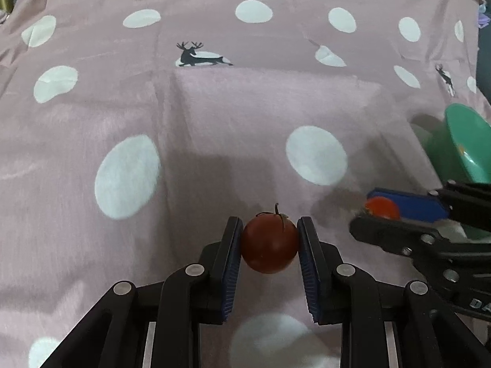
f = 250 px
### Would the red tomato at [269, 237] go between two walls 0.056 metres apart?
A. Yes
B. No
A

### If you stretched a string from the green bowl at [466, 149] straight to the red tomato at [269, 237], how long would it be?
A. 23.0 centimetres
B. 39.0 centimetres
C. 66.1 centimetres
B

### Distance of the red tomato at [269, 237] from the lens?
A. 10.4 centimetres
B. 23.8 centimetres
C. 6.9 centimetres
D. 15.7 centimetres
A

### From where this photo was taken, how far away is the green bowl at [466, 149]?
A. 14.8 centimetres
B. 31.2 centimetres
B

